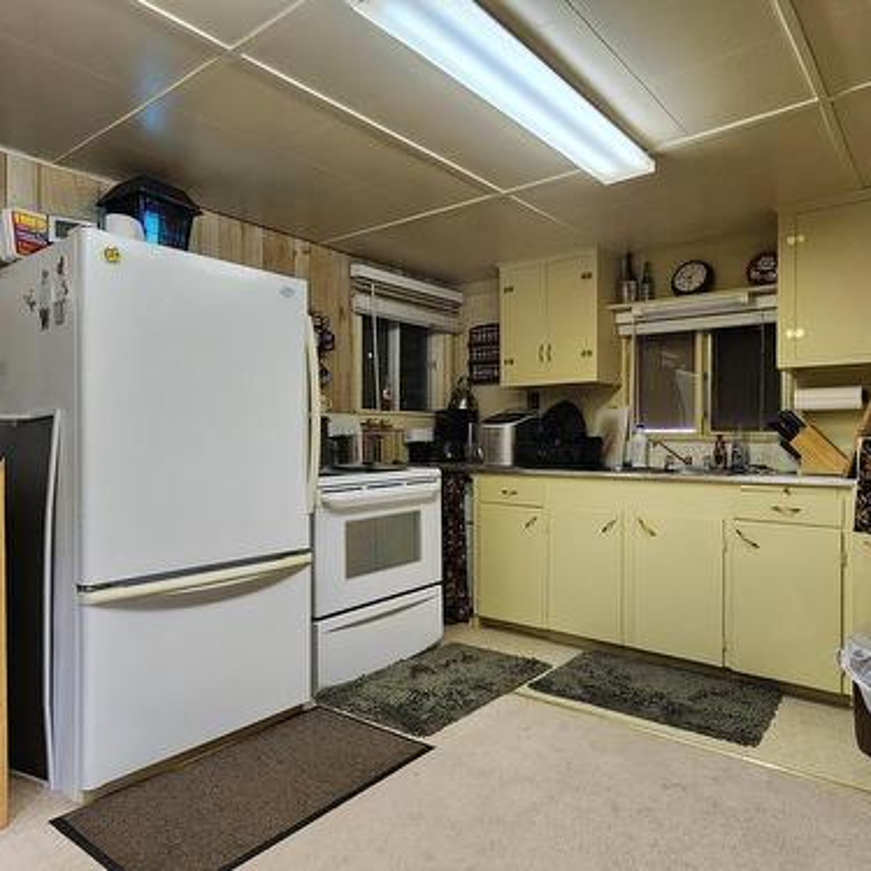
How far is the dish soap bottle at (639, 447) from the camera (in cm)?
374.9
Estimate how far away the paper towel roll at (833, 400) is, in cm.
302.9
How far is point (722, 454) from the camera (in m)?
3.450
